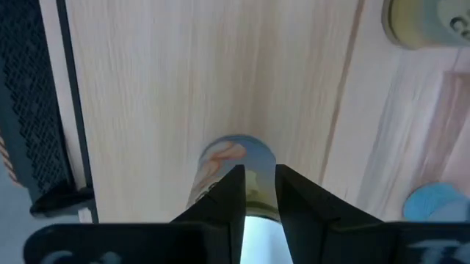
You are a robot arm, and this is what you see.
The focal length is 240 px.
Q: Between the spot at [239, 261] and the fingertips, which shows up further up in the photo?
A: the fingertips
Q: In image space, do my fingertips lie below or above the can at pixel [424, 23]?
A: below
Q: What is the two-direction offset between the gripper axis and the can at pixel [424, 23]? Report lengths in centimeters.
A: 12.6 to the right and 7.3 up
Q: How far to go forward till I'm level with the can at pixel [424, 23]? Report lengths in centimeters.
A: 9.2
